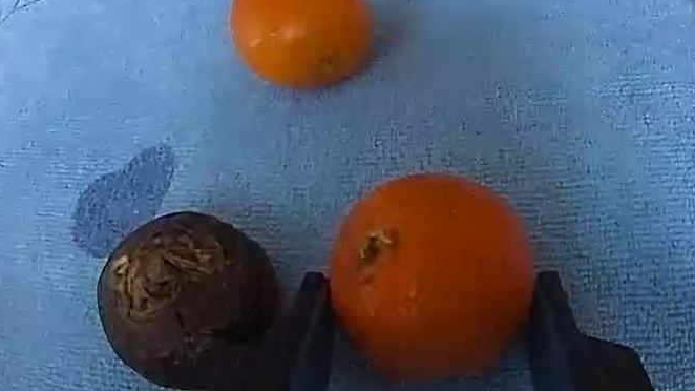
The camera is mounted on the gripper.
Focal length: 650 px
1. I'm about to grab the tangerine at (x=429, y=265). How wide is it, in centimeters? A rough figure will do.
4 cm.
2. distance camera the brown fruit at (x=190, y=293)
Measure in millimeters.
119 mm.
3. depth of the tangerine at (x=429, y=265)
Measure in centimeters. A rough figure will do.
10 cm.
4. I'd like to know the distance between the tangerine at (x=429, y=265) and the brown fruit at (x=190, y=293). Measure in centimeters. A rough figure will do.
5 cm.
